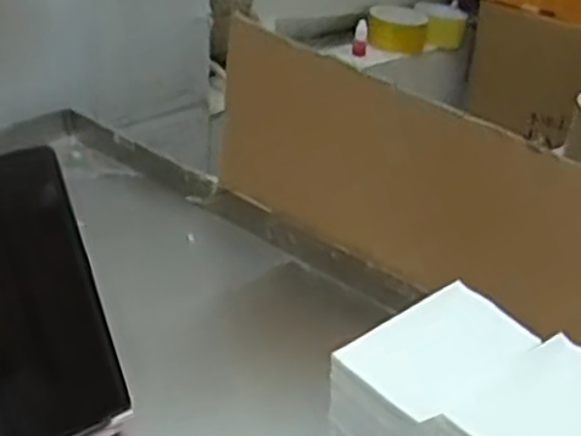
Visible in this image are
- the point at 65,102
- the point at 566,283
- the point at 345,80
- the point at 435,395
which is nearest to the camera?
the point at 435,395

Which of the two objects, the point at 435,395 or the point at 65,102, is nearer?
the point at 435,395

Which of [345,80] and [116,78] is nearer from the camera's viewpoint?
[345,80]

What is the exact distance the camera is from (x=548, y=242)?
0.535m

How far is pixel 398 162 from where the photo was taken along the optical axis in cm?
59.2

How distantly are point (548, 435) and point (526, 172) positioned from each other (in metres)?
0.188

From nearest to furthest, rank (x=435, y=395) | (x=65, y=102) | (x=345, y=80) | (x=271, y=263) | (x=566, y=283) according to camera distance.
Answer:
(x=435, y=395)
(x=566, y=283)
(x=345, y=80)
(x=271, y=263)
(x=65, y=102)

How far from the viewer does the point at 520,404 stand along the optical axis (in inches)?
16.71

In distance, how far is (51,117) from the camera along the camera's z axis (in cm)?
84.2

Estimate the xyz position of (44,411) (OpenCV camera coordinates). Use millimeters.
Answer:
(-155, 123, 541)

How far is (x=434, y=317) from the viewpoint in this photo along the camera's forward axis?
47.2 centimetres

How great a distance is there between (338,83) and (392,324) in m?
0.213

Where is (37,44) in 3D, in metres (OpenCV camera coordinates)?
(-0.229, -0.157, 0.815)

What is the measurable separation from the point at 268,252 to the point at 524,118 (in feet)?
2.421

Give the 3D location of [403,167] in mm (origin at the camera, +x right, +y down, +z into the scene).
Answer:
(80, -35, 592)

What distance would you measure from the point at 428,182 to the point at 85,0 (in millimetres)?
424

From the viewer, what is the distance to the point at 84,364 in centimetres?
56.1

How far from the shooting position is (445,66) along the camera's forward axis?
1372mm

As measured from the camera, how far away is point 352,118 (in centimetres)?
60.9

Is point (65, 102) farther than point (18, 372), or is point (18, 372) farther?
point (65, 102)

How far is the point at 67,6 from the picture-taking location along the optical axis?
0.827 m

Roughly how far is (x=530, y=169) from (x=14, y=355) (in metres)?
0.344

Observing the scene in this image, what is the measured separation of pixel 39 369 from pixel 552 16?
3.199 feet
